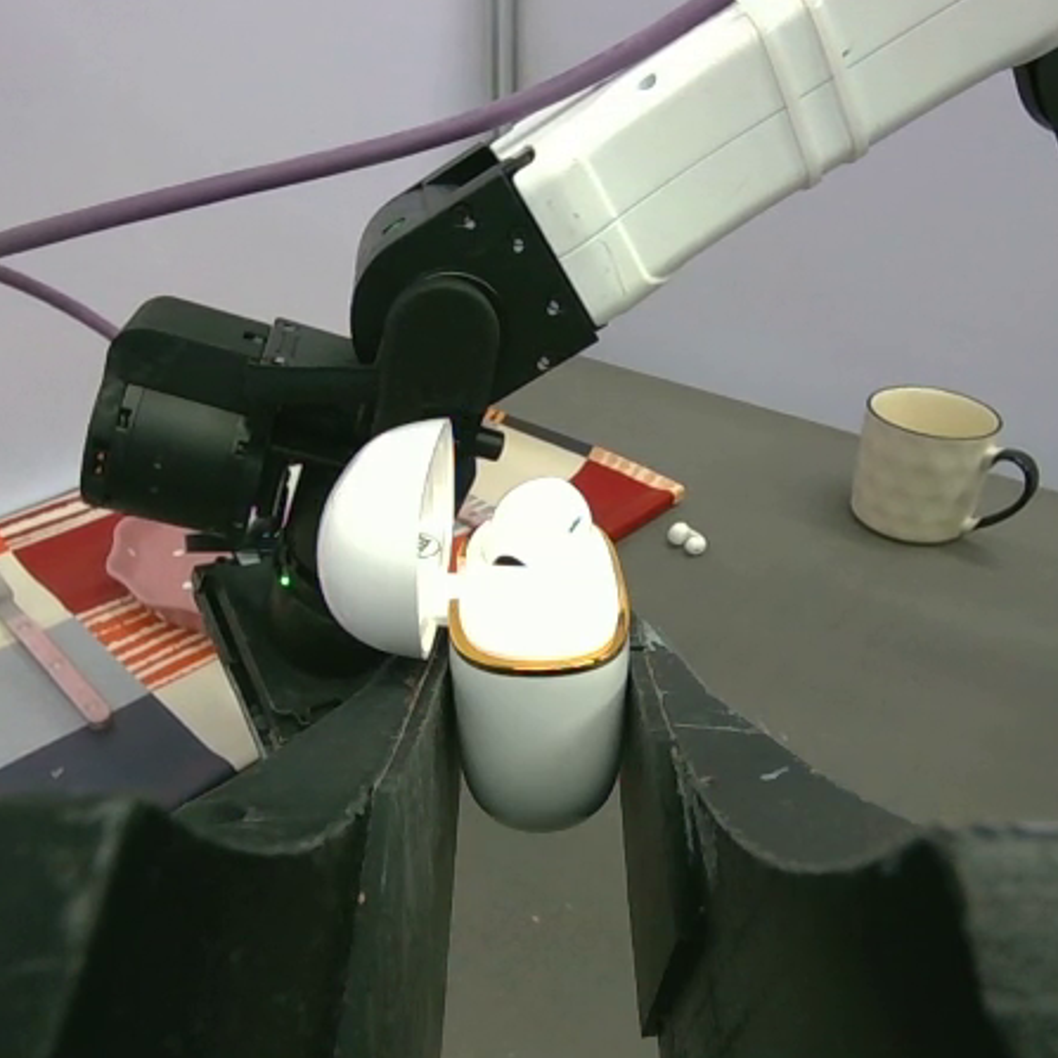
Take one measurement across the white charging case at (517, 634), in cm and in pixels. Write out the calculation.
True size ≈ 5.1 cm
Edge pixels: (371, 444), (616, 763)
Size in pixels = √((616 − 371)² + (763 − 444)²) = 402 px
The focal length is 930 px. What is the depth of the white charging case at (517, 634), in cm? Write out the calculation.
Depth = focal length × true size / size in pixels = 930 × 5.1 / 402 = 11.8 cm
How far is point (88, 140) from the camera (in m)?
0.668
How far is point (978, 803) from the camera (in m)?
0.448
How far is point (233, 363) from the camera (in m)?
0.281
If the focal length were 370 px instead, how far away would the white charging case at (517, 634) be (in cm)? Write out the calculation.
Depth = focal length × true size / size in pixels = 370 × 5.1 / 402 = 4.7 cm
